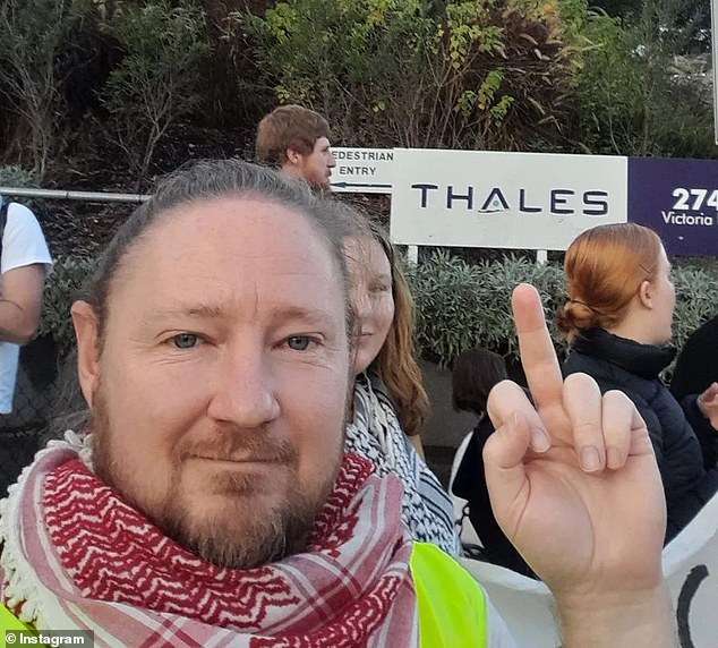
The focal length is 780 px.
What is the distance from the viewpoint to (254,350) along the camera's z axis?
84cm

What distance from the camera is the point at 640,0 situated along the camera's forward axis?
4.53m

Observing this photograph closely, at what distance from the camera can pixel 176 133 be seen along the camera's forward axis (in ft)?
14.1

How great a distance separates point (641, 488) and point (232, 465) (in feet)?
1.65

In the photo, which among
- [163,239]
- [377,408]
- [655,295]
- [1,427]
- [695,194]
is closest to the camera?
[163,239]

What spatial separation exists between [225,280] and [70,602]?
363 mm

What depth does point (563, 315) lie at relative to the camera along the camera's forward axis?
80.4 inches

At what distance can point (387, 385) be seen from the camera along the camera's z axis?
172 centimetres

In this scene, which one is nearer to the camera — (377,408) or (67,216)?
(377,408)

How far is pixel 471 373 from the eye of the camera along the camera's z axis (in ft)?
8.68

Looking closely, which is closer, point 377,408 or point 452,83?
point 377,408

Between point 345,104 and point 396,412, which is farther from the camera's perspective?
point 345,104

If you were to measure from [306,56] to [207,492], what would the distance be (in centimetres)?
383

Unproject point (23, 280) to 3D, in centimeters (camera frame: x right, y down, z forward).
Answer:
(-87, -11, 201)

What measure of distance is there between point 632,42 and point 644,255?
307 centimetres

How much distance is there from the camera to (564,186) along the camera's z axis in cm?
381

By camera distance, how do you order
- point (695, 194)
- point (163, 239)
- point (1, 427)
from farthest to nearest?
1. point (695, 194)
2. point (1, 427)
3. point (163, 239)

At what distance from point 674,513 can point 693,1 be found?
12.4 ft

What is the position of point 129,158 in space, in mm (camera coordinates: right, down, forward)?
(-1248, -903, 4223)

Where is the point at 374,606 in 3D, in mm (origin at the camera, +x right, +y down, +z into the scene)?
(17, 319, 875)

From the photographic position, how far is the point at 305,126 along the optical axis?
2.36 m

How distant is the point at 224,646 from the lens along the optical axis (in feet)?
2.54

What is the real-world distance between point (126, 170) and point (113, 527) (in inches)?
145
